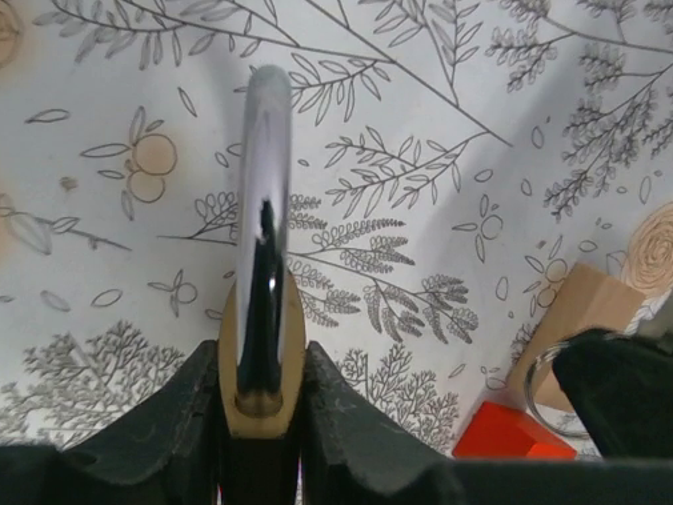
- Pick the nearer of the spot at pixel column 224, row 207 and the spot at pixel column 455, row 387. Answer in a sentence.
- The spot at pixel column 224, row 207 is nearer.
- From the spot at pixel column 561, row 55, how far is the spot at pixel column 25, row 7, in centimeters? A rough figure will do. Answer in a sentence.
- My estimate is 14 centimetres.
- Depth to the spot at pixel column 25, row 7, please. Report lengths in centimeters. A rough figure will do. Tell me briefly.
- About 11 centimetres from the camera.
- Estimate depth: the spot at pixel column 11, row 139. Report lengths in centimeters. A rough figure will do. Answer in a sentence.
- I'd estimate 12 centimetres.
